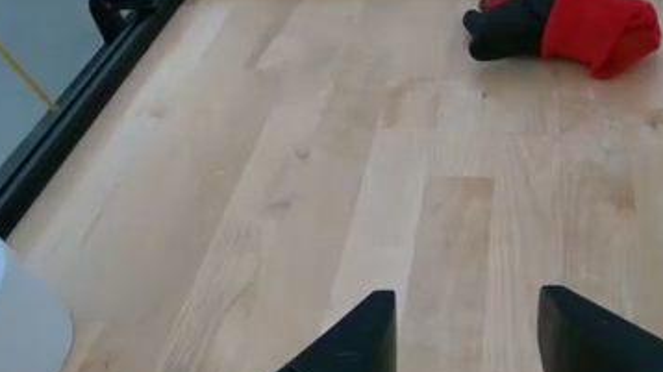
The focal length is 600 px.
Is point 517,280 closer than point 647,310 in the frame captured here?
No

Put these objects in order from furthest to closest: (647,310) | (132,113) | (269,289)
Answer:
(132,113), (269,289), (647,310)

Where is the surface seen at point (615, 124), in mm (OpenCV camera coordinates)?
(210, -45, 422)

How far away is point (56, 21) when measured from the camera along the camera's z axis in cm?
272.1

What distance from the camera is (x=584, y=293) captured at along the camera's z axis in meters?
0.332

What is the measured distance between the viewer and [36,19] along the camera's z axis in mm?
2766

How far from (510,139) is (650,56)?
15.4 cm

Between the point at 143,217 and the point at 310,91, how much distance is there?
17.1 centimetres

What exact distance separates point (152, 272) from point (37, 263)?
88 mm

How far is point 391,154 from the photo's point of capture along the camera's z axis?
17.62 inches

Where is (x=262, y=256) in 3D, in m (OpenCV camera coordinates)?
(-0.044, 0.047, 0.402)

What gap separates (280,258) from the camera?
39.7cm

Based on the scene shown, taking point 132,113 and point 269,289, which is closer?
point 269,289

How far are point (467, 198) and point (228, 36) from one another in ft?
1.056

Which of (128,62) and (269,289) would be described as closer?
(269,289)

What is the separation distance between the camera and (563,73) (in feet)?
1.563

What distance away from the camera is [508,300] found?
340 mm

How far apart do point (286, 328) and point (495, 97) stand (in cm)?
24.8

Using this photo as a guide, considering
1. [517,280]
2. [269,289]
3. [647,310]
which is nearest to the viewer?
[647,310]

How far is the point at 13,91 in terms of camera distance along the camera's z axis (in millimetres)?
2334

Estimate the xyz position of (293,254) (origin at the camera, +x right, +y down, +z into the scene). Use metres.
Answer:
(-0.023, 0.045, 0.398)

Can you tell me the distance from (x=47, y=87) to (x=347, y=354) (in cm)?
253.5

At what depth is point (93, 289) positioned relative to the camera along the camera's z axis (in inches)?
16.18
